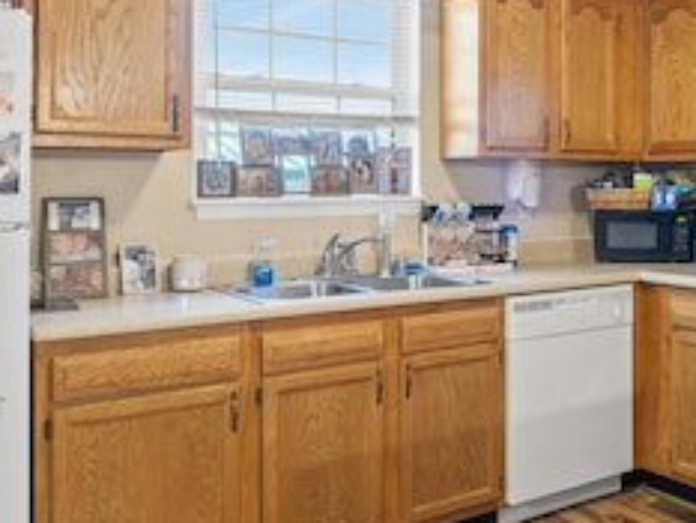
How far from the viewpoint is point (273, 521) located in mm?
2836

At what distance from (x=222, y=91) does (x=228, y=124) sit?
0.40ft

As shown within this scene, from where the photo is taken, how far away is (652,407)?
3.38 metres

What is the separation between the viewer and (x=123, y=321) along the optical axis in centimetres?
260

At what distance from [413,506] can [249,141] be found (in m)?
1.44

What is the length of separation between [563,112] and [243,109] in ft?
4.19

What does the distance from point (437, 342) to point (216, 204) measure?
36.7 inches

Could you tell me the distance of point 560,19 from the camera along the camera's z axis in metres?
3.54

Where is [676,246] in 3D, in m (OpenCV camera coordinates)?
(1.43, -0.06, 3.61)

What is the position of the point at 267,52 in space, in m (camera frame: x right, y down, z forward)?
(-0.28, -0.80, 3.44)

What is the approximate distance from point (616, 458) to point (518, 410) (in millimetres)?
542

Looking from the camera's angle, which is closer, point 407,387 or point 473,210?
point 407,387

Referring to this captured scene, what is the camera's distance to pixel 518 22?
3.47m

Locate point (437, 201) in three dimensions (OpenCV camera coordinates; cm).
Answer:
(39, -25, 369)

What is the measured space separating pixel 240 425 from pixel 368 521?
56 centimetres

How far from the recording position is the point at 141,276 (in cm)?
314

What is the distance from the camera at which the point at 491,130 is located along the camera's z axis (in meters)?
3.45

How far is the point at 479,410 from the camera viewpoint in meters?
3.13

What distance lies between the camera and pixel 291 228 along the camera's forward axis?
3432mm
